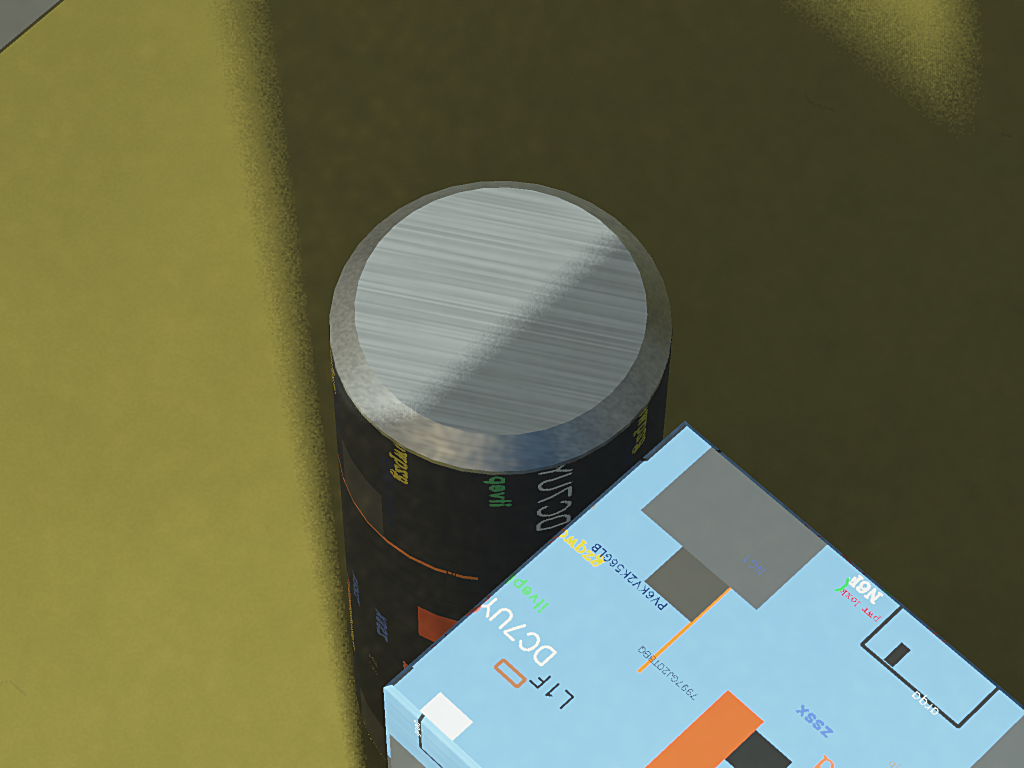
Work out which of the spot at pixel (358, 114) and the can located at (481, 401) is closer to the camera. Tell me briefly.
The can located at (481, 401) is closer.
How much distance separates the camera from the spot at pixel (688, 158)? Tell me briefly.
About 68.9 cm from the camera.
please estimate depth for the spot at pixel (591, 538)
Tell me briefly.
Roughly 45.4 cm.
